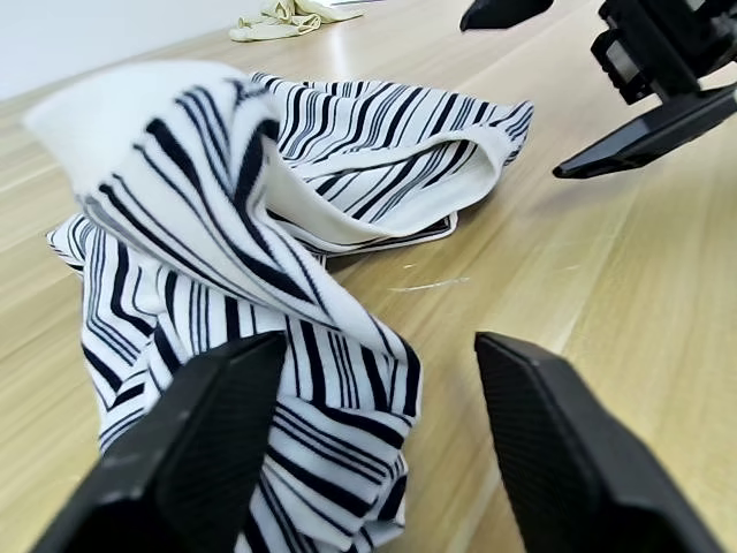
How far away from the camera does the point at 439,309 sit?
0.14m

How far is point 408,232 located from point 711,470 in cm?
13.2

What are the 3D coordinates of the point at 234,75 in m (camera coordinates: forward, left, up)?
(0.083, 0.033, 0.053)

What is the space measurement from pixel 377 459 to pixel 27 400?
0.454 feet

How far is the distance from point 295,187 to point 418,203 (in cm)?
8.1

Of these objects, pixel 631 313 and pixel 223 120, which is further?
pixel 631 313

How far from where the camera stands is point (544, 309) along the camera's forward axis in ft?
0.44

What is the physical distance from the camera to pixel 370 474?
93 millimetres

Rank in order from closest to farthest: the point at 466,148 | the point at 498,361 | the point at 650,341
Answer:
the point at 498,361 < the point at 650,341 < the point at 466,148

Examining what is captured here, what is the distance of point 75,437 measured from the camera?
0.394 ft

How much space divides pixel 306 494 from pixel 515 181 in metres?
0.18

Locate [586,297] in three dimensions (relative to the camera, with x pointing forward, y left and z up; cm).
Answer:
(13.5, -8.3, 0.1)

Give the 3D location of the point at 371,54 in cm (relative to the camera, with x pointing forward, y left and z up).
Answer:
(40.8, 0.2, 28.8)

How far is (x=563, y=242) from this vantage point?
15.8 cm

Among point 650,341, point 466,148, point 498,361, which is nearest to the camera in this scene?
point 498,361

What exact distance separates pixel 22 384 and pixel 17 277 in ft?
0.29

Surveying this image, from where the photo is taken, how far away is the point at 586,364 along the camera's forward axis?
0.12 m

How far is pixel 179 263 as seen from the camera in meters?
0.09

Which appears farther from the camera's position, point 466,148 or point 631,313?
point 466,148

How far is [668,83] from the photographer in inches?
6.19

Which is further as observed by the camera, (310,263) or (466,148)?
(466,148)

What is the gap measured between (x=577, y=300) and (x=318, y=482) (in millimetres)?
114

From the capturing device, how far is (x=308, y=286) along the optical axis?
90 mm
